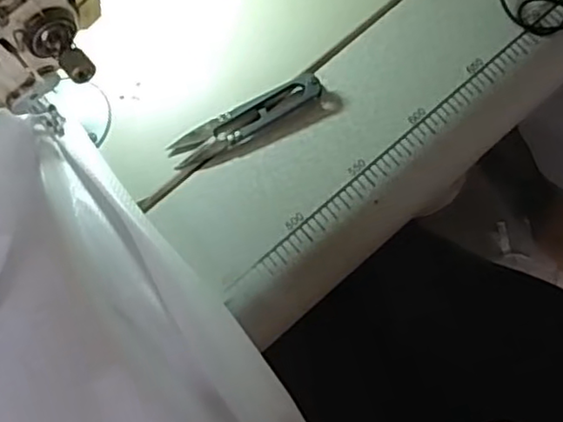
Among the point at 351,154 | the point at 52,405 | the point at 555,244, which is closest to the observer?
the point at 52,405

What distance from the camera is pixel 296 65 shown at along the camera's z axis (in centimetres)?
43.7

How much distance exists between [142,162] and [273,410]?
0.177 metres

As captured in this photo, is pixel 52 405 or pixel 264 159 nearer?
pixel 52 405

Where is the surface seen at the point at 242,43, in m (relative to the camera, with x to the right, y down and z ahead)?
(-0.026, -0.114, 0.450)

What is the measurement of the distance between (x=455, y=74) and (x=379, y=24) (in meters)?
0.061

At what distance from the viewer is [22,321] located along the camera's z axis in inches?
15.27

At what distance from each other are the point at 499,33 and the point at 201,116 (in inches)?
7.90

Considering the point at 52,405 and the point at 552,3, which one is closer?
the point at 52,405

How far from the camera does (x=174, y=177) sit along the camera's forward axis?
422mm

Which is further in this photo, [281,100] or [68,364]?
[281,100]

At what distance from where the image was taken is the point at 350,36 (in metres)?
0.436

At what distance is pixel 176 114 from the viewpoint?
43.8 centimetres

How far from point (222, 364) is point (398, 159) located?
0.528 feet

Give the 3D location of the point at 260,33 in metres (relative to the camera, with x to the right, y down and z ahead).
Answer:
(-0.014, -0.120, 0.450)

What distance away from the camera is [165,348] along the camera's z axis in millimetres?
388

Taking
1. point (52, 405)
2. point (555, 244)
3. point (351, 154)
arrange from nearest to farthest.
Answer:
point (52, 405) → point (351, 154) → point (555, 244)

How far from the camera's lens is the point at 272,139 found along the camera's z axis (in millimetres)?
423

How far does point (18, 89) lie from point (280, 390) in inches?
8.47

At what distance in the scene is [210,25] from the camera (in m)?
0.459

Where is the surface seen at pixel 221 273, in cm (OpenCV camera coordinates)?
(-3.5, 3.7, 39.9)

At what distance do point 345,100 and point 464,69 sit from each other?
3.13 inches

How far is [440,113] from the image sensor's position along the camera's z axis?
16.19 inches
